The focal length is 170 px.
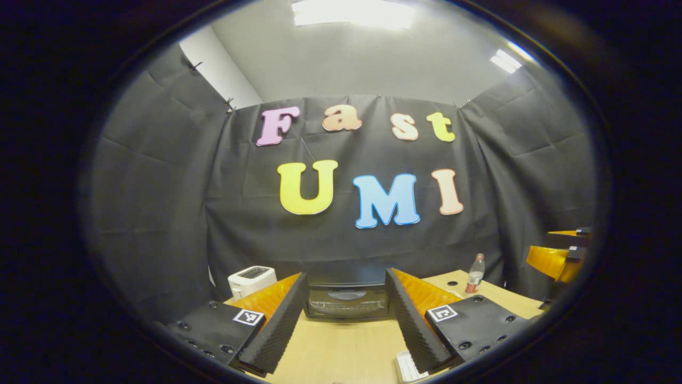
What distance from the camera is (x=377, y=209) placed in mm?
922

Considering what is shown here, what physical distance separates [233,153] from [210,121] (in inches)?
16.62

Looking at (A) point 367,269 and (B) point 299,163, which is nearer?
(A) point 367,269

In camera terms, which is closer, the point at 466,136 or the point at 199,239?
the point at 199,239

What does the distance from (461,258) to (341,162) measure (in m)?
1.019

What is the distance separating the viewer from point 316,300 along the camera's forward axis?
468mm

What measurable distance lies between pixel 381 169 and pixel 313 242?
617 mm

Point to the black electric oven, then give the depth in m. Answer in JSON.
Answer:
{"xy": [346, 302], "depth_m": 0.455}

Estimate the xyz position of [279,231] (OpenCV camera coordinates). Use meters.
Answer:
(-0.345, 0.235, 0.885)

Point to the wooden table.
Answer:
(341,347)

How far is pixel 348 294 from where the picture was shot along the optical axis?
0.455 metres

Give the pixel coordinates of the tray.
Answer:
(407, 367)

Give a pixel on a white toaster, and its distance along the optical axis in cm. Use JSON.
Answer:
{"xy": [251, 278], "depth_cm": 53.7}

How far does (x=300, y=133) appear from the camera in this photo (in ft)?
3.580

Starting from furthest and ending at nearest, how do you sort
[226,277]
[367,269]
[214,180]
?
[214,180]
[226,277]
[367,269]

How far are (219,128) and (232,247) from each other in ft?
3.381

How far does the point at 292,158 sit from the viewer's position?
1.027 metres

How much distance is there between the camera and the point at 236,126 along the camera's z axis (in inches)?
43.03

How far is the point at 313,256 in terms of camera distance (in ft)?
2.822

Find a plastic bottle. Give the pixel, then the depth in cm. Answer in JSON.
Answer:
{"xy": [473, 273], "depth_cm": 49.7}

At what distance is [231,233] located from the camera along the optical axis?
33.39 inches

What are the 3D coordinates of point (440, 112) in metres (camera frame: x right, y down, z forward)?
(0.874, -0.819, 1.155)
